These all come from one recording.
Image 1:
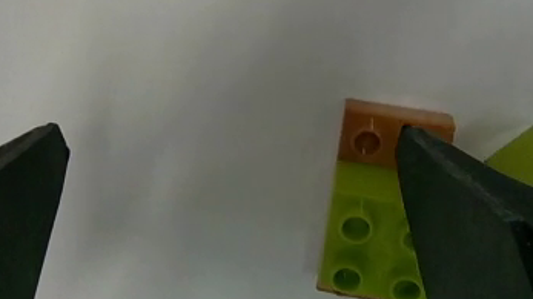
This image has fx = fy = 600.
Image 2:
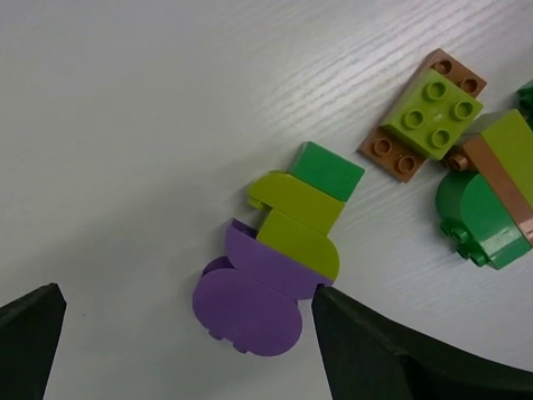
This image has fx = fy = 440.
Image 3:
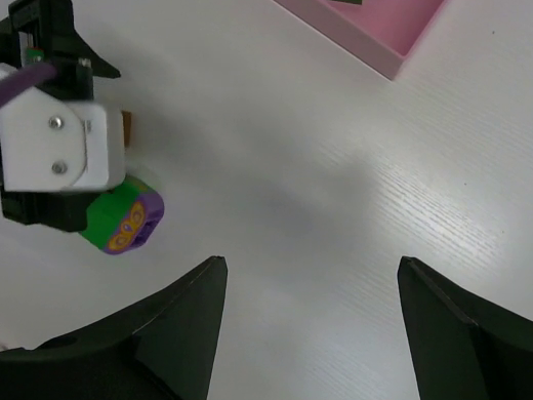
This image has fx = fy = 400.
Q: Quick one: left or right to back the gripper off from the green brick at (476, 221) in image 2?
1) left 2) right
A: 1
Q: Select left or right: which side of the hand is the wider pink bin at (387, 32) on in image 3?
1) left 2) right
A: 2
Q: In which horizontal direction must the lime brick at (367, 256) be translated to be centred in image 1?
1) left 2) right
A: 1
